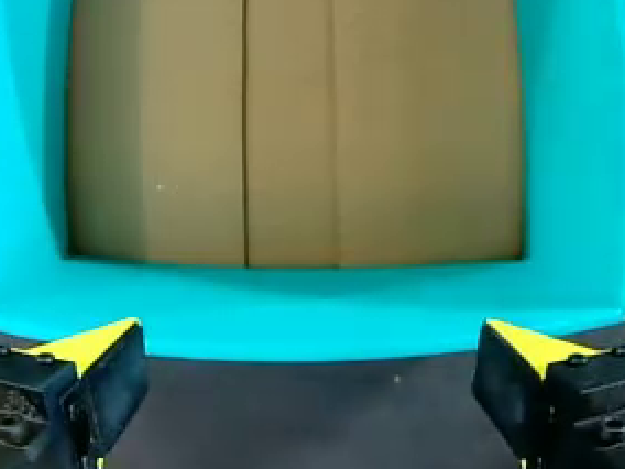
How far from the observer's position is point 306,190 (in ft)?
1.090

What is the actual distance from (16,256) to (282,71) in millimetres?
227

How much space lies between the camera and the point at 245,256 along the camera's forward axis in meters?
0.340

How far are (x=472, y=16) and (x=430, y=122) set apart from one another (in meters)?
0.090

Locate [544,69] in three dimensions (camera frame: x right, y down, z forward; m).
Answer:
(0.164, -0.110, 0.282)

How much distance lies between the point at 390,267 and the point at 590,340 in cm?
21.0

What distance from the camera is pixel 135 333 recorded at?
0.106m

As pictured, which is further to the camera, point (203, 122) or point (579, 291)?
point (203, 122)

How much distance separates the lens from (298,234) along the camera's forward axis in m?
0.337

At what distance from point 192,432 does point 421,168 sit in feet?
0.960

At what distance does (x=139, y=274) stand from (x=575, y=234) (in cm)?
29.2

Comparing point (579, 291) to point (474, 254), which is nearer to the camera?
point (579, 291)

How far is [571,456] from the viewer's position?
6.4cm

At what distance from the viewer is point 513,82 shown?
320mm

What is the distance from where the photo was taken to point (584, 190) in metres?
0.250

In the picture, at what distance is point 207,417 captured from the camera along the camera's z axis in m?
0.372

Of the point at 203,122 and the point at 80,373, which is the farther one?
the point at 203,122

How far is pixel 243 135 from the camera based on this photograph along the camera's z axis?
1.066 feet

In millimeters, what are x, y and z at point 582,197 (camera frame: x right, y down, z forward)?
(165, -17, 252)

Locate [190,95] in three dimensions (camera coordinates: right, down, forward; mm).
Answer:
(-89, -99, 319)

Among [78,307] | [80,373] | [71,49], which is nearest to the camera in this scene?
[80,373]

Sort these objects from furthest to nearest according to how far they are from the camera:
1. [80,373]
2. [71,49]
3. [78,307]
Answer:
[71,49] > [78,307] > [80,373]
